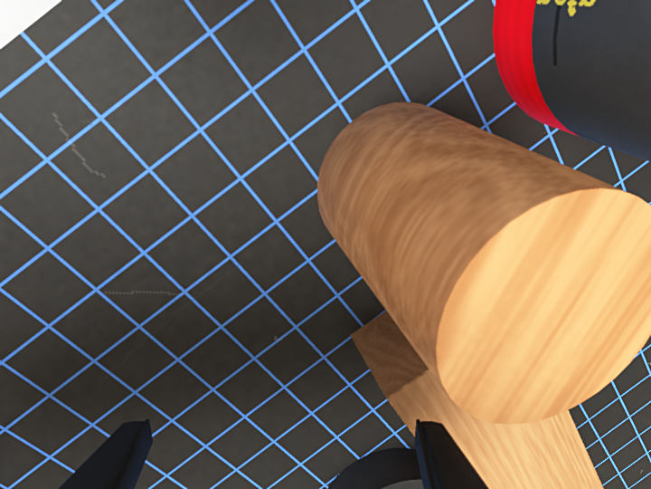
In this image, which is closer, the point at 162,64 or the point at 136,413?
the point at 162,64

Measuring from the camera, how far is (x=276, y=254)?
13.5 cm

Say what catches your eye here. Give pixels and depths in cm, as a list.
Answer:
- cylinder (491,259): 7.3 cm

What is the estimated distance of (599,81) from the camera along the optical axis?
3.94 inches

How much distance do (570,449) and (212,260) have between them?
0.383 ft

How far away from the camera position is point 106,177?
0.116 metres

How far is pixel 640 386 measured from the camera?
0.201 metres

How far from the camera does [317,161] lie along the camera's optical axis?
0.420 ft

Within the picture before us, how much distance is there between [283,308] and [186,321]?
2.5 cm

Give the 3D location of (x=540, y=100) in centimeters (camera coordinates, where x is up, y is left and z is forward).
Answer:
(3.3, -4.9, 12.3)

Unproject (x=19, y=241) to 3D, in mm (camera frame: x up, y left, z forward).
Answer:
(1, 66, 116)

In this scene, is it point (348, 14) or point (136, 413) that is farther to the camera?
point (136, 413)

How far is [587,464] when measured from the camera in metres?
0.164

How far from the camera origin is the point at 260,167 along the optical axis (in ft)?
0.409

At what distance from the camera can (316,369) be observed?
6.07 inches

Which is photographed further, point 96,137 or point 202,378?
point 202,378

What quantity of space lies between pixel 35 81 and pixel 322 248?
0.072m

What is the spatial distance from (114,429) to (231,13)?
4.26 inches
